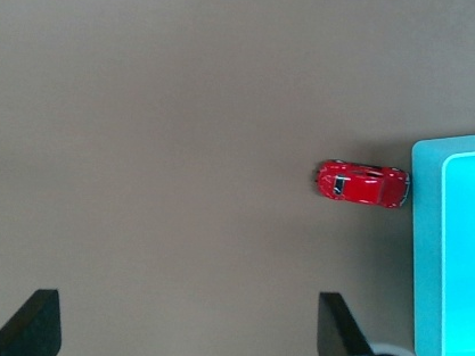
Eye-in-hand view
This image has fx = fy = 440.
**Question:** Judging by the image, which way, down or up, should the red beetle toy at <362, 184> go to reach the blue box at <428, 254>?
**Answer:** down

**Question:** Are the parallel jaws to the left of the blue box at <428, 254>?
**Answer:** Yes

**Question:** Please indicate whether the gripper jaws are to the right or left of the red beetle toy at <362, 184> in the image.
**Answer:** left

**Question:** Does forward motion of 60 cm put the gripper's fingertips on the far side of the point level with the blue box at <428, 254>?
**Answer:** Yes

